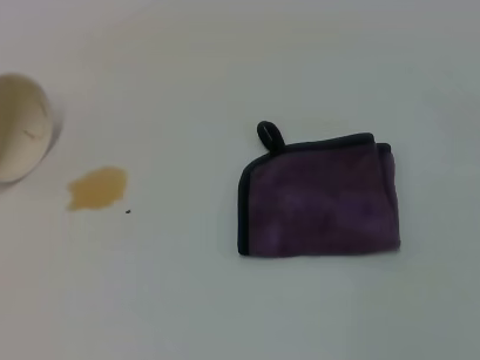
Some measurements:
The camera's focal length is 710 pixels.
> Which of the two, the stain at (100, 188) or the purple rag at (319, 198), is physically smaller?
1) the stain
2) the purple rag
1
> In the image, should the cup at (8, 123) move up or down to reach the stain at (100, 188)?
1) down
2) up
1
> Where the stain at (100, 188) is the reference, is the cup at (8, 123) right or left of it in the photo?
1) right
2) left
2
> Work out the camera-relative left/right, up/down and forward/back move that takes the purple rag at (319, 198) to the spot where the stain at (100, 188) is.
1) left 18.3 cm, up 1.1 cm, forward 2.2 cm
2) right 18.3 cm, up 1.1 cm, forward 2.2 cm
1
